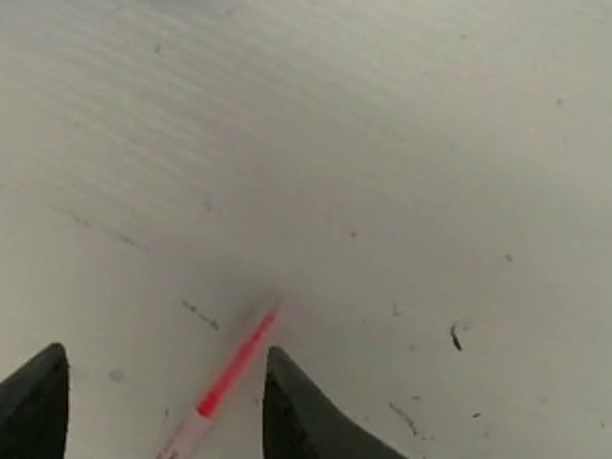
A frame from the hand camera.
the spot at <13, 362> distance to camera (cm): 28.3
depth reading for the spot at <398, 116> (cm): 25.3
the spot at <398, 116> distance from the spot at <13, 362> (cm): 16.0
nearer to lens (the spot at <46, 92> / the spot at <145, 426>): spot at <46, 92>
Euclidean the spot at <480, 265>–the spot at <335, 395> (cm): 6.6
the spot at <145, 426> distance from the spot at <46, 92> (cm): 12.5
